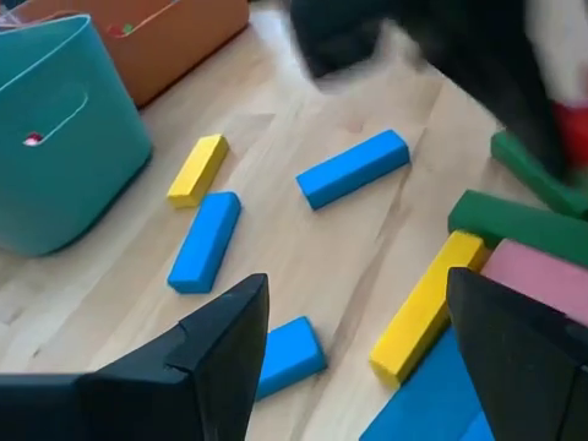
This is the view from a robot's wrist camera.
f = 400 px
How far is the spot at (x=244, y=201) from the spot at (x=459, y=47) (inches)? Number only. 7.4
Compare the depth of the spot at (x=71, y=402) and the spot at (x=459, y=47); which is closer to the camera? spot at (x=71, y=402)
Guess how far the spot at (x=233, y=72) is from the lens. Use inches. Number only. 17.9
Who's closer to the camera, the spot at (x=244, y=201) or the spot at (x=18, y=71)? spot at (x=244, y=201)
